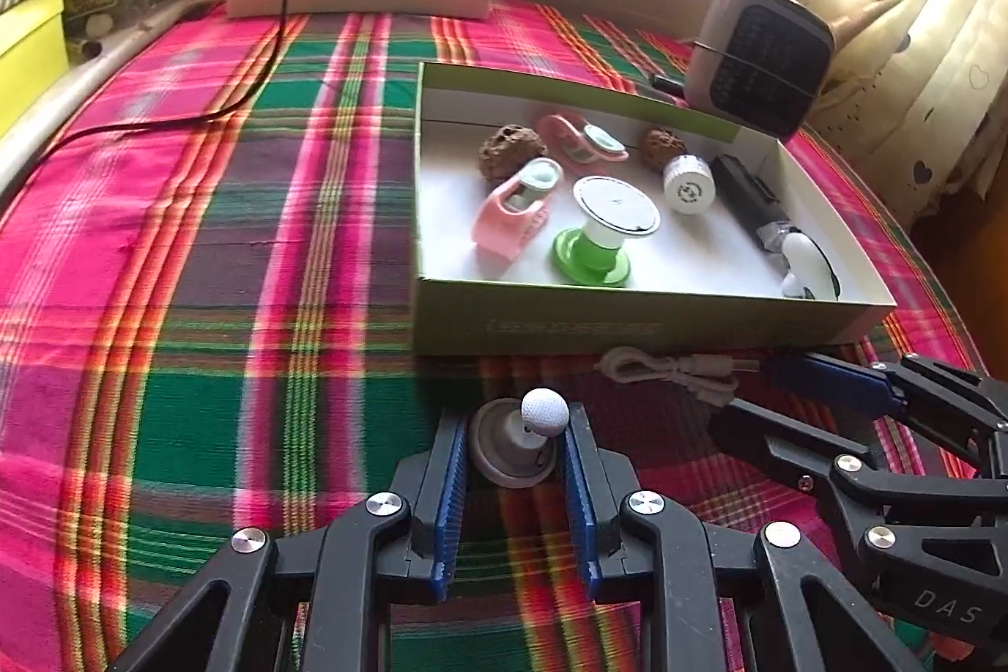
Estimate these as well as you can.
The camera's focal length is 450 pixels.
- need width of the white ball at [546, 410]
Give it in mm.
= 11
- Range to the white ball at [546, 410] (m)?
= 0.104
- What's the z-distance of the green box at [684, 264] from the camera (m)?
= 0.199
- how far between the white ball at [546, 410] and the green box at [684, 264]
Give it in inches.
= 5.0
